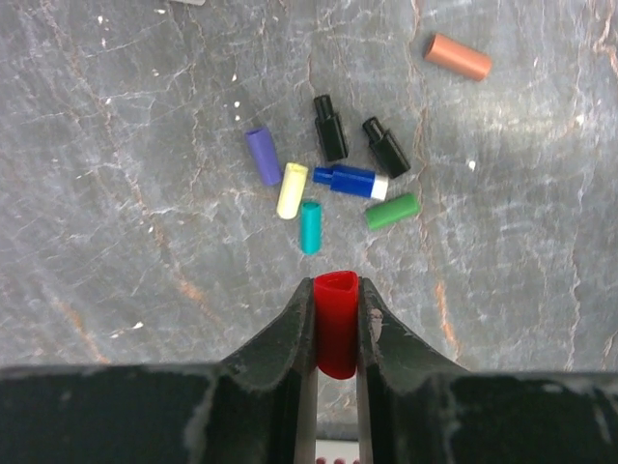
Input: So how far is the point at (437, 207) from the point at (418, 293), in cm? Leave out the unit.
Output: 6.3
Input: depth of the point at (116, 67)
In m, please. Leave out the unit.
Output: 0.229
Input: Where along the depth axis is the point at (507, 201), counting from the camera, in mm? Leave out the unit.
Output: 231
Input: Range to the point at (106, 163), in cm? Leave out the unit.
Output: 25.7
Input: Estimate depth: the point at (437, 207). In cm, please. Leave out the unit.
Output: 23.9
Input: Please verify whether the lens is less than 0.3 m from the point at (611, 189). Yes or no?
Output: Yes
